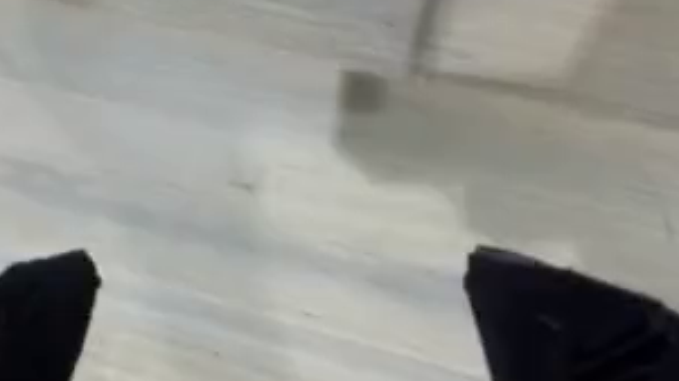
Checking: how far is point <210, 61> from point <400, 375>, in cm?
19.2
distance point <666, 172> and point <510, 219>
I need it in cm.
7.1
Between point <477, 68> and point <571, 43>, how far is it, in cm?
4.2
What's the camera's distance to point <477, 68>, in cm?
38.6
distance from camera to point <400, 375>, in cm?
44.1
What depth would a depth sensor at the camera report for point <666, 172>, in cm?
38.2
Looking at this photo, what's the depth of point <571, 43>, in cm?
37.4
